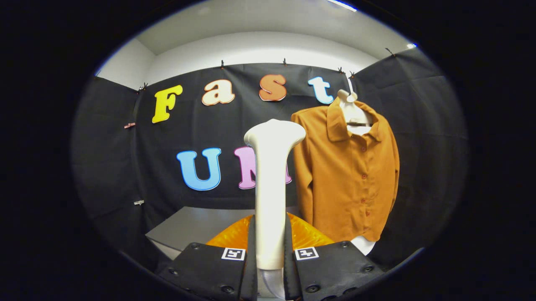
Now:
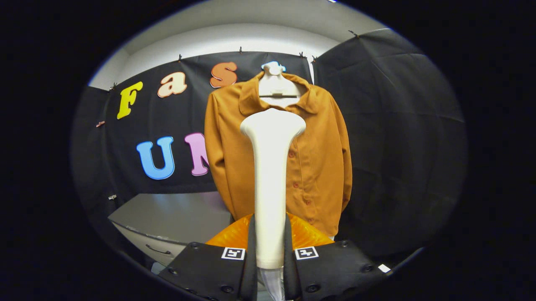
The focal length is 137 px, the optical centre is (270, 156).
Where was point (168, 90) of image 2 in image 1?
[213, 98]
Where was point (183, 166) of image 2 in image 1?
[230, 178]
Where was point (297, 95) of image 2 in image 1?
[366, 123]
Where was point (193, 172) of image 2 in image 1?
[241, 185]
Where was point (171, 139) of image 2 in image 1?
[218, 150]
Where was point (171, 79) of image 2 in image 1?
[216, 87]
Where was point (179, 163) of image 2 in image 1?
[225, 176]
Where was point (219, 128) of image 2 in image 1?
[309, 152]
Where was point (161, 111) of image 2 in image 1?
[207, 120]
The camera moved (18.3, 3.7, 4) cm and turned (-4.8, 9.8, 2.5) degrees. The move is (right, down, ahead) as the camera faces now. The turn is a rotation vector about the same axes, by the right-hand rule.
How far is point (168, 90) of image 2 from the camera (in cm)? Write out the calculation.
Same point in image 1: (213, 98)
Lens distortion: too large to triangulate
Estimated depth ≈ 65.6 cm
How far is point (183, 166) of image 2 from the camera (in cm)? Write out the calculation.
Same point in image 1: (230, 178)
Lens distortion: too large to triangulate
Estimated depth ≈ 78.3 cm
